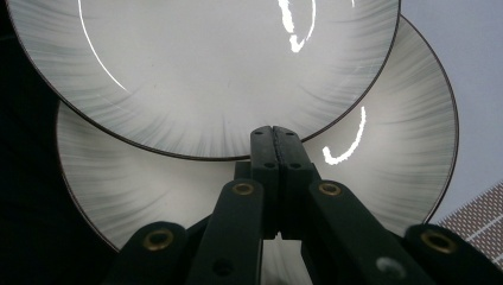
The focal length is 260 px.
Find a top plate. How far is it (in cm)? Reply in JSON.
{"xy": [184, 73], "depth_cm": 15.7}
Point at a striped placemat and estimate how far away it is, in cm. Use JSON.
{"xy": [476, 222], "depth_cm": 12.9}
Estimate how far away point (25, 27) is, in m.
0.111
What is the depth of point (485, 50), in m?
0.184
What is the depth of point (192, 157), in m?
0.123
